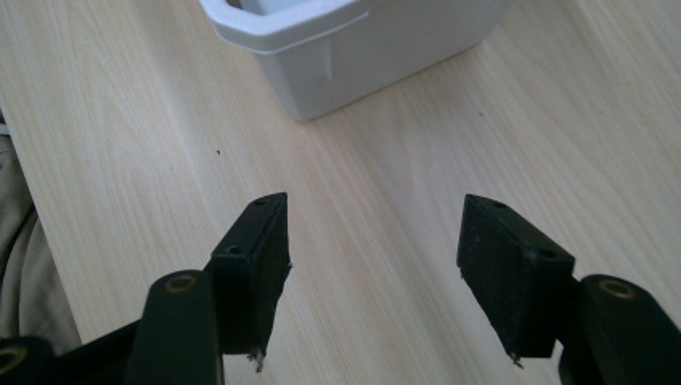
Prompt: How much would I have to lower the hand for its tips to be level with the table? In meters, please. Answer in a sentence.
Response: The drop is 0.127m.

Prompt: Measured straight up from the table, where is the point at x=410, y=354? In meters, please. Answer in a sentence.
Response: Its height is 0.000m.

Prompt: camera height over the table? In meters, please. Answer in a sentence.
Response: The camera is at 0.240m.

